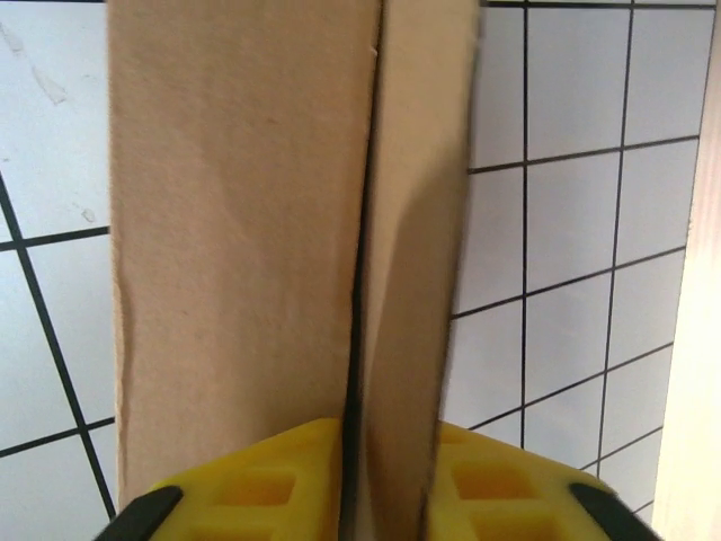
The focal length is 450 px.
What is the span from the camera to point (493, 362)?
0.346 meters

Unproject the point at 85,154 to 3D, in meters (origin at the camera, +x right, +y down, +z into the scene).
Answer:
(-0.127, -0.055, 0.203)

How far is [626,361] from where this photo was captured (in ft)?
1.373

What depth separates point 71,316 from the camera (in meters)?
0.216

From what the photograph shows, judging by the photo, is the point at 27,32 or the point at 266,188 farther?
the point at 27,32

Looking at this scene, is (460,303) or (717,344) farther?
(717,344)

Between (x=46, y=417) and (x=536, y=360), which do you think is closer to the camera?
(x=46, y=417)

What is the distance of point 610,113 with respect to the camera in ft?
1.099

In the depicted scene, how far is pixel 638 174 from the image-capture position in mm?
364

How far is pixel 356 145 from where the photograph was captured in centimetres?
9.7

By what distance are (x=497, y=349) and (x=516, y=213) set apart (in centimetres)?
10.5

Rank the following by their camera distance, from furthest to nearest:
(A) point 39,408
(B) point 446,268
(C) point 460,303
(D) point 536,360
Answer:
(D) point 536,360 > (C) point 460,303 > (A) point 39,408 > (B) point 446,268

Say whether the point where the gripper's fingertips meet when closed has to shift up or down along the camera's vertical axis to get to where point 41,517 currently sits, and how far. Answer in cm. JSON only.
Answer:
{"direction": "down", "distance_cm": 9.3}

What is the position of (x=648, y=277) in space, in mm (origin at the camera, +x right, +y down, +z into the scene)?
(263, 2, 402)

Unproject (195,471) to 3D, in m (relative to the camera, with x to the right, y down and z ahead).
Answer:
(-0.025, 0.030, 0.068)

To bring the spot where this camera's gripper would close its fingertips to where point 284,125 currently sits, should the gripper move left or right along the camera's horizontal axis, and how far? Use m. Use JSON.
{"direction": "left", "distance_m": 0.018}

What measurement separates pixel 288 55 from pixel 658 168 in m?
0.390

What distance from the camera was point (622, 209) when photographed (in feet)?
1.201

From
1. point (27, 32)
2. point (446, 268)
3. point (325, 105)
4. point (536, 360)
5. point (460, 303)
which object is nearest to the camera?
point (446, 268)

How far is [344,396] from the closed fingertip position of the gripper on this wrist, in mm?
16

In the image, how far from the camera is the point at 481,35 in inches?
10.82

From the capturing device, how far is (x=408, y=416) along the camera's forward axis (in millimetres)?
69

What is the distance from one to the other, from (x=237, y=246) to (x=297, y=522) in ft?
0.201

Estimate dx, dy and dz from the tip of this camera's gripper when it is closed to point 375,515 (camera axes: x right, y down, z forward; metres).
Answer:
(0.001, 0.008, -0.015)

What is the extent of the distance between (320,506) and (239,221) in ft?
0.202

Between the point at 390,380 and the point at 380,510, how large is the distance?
23 mm

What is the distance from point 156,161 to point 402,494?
83 mm
